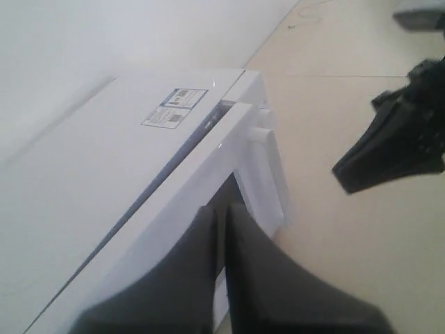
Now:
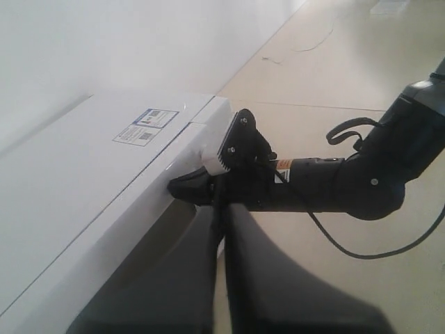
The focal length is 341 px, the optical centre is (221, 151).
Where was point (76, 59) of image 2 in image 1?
[97, 41]
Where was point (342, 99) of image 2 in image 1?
[381, 65]
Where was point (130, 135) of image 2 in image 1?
[158, 118]
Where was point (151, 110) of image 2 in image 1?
[178, 90]
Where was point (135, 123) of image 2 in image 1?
[162, 105]
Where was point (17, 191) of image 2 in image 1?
[49, 181]
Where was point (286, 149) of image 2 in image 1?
[322, 123]
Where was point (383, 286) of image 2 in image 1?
[442, 268]
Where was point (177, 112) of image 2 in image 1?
[206, 90]
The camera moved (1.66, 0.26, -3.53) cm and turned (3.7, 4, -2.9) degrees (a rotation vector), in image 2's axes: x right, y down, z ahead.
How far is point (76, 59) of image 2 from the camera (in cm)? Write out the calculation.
Same point in image 1: (97, 41)
Lens distortion: small
Corrected for the turn = (97, 41) rotated by (-3.7, -4, 2.9) degrees = (77, 55)
Disparity in y = 55 - 59 = -4 px, too small to triangulate
Estimated depth: about 64.7 cm
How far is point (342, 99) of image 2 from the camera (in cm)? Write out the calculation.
Same point in image 1: (381, 65)
Lens distortion: small
Corrected for the turn = (381, 65) rotated by (-3.7, -4, 2.9) degrees = (354, 97)
Disparity in x = 354 - 342 = 12 px
Pixels from centre = 354 - 221 = 133 px
Depth = (focal length * move right - pixels from centre * move ahead) / disparity = (341 * 1.66 - 133 * (-3.53)) / 12 = (566.06 - (-469.49)) / 12 = 1035.55 / 12 = 86.3 cm
